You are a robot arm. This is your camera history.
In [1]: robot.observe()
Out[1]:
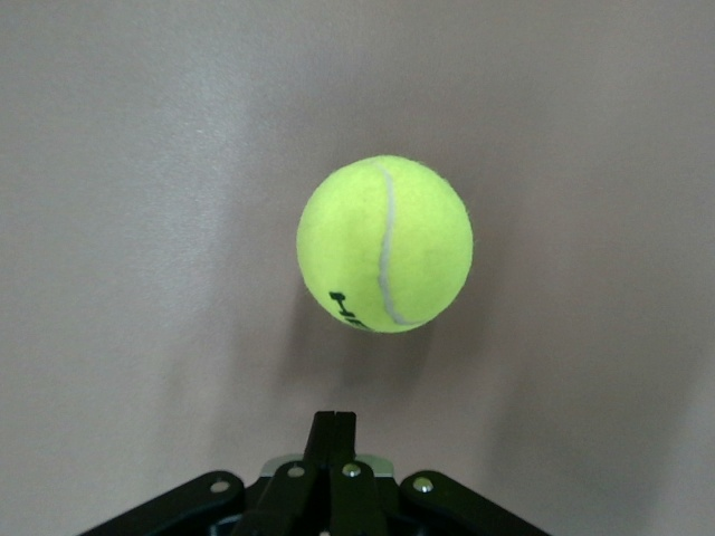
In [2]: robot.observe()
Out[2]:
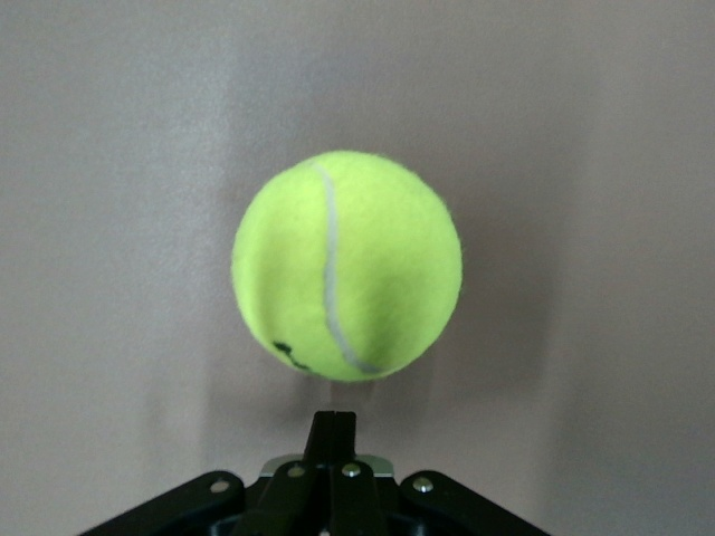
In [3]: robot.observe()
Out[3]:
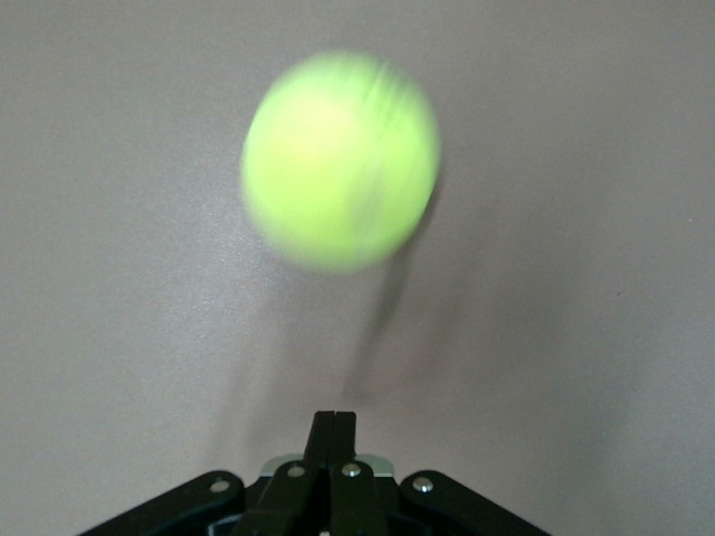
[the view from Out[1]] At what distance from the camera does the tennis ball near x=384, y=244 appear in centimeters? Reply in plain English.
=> Roughly 12.2cm.
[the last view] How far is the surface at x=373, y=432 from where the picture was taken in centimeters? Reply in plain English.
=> 19.4cm from the camera.
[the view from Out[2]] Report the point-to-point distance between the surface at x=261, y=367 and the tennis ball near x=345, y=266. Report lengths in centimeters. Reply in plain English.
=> It comes to 7.2cm.
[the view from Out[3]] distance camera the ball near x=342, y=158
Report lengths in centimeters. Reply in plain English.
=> It's 15.6cm away.
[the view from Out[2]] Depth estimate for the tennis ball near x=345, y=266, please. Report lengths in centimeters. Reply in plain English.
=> Depth: 10.8cm.
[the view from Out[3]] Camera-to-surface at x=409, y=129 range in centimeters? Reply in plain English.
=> It's roughly 16.7cm from the lens.
